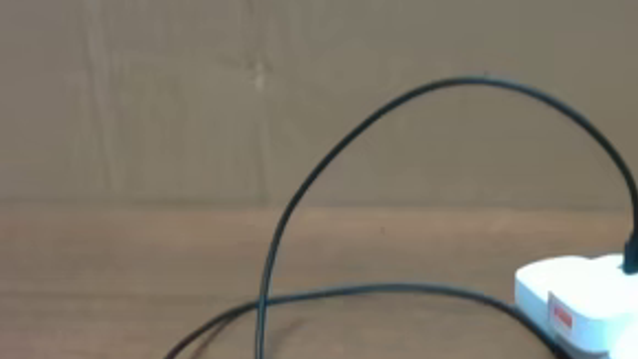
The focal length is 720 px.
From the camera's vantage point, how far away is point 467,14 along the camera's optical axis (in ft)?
1.884

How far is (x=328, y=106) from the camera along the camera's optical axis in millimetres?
623

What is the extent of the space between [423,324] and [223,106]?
28.6 centimetres

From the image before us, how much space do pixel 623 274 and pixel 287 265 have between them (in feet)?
0.838

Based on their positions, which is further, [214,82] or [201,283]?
[214,82]

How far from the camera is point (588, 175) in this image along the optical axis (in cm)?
59.6

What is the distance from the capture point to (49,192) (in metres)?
0.705

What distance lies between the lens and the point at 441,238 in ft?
1.874

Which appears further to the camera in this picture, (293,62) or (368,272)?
(293,62)

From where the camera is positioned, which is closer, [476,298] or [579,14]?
[476,298]

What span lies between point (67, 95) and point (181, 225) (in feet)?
0.515

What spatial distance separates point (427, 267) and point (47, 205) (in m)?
0.372

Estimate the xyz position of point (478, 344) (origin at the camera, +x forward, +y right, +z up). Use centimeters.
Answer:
(42.8, 9.9, -10.2)

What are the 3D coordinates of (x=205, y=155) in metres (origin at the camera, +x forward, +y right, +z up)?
(0.661, -0.099, 0.021)

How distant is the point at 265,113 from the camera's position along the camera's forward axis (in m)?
0.636

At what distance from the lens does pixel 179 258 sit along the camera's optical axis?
1.881 ft

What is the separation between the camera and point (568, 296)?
0.378 metres

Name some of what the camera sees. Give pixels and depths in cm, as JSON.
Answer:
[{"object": "brown cardboard wall", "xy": [414, 16], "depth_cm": 58.4}]
